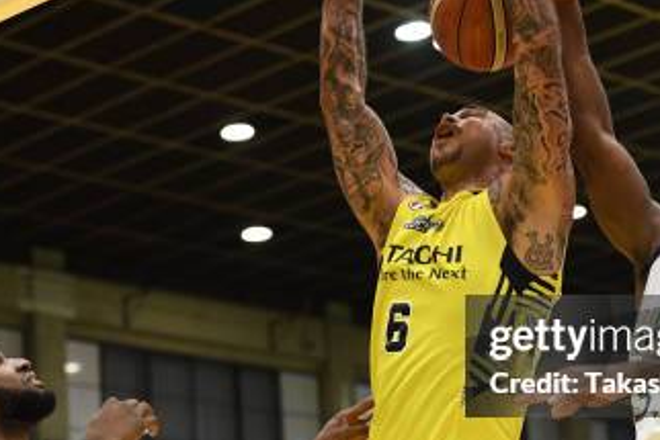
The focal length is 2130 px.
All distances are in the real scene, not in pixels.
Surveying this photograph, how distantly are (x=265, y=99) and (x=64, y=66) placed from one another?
2.11 m

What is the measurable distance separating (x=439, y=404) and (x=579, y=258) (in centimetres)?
2124

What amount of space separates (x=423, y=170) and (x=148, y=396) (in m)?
5.48

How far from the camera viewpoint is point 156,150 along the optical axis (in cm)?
2147

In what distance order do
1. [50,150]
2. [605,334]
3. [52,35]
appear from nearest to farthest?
[605,334], [52,35], [50,150]

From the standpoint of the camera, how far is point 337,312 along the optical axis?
94.1 ft

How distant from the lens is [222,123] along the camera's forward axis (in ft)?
68.1

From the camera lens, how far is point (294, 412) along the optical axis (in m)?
27.9

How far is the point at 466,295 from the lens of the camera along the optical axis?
5.90m

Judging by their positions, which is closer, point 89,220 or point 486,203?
point 486,203

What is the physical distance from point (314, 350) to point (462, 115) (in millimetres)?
22208

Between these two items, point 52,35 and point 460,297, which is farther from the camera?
point 52,35

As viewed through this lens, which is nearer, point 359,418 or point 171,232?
point 359,418

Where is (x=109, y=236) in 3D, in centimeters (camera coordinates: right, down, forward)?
(-255, 19, 2468)

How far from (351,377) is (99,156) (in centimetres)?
808

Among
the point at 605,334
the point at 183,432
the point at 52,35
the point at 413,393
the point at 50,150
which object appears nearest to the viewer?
the point at 413,393

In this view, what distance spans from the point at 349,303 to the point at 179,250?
157 inches

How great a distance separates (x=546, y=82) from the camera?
5841 millimetres

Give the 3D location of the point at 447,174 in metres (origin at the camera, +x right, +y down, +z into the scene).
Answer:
(0.34, -0.13, 6.21)

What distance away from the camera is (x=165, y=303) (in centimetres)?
2688

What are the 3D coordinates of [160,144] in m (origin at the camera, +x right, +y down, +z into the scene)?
(-1.69, -0.76, 21.27)

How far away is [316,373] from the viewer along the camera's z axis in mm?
28444

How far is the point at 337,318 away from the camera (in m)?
28.7
